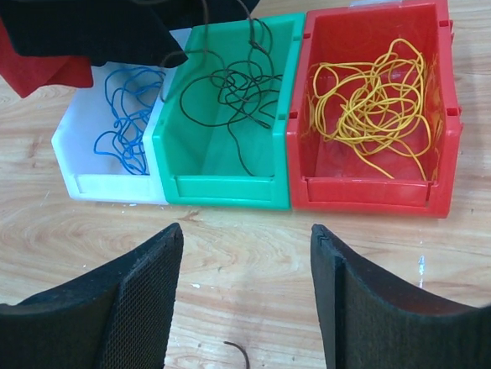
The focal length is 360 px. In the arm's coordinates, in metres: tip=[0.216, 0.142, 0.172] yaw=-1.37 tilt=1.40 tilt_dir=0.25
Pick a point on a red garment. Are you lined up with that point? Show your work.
Red garment: at (28, 73)
Spot straight below the gripper: (314, 311)
Gap right in the image ≈ -0.223 m
Gap up in the image ≈ 0.196 m
Image right, in the arm's axes = (cos(yaw), sin(yaw)) = (cos(-1.37), sin(-1.37)) = (0.199, -0.980)
Image up, in the arm's axes = (-sin(yaw), cos(yaw)) = (0.980, 0.199)
Move = gap right * image right + gap up * image up = -0.223 * (0.199, -0.980) + 0.196 * (0.980, 0.199) = (0.148, 0.258) m
Goal = tip + move = (0.216, 0.142) + (0.148, 0.258) = (0.364, 0.400) m
Length of the move = sqrt(0.148^2 + 0.258^2) = 0.297 m
Lined up (within 0.02 m)? 0.297 >= 0.02, so no
